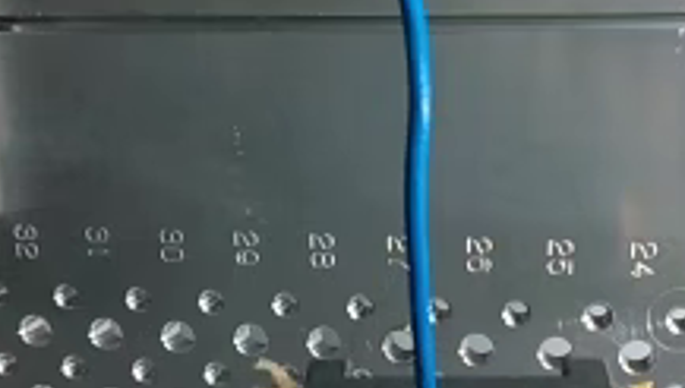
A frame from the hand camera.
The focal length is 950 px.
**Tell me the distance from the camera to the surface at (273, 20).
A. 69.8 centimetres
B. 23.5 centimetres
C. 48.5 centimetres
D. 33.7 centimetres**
B

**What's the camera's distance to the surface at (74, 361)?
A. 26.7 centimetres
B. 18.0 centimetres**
A

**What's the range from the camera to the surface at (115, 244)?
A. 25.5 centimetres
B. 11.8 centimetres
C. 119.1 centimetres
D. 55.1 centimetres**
A

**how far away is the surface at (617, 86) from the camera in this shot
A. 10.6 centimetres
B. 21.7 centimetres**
B

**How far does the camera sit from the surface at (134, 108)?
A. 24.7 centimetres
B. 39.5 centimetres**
A

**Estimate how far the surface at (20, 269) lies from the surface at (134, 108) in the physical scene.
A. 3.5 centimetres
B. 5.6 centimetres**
B

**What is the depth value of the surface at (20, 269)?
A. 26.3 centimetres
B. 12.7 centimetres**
A

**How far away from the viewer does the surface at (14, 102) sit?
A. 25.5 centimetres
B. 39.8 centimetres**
A

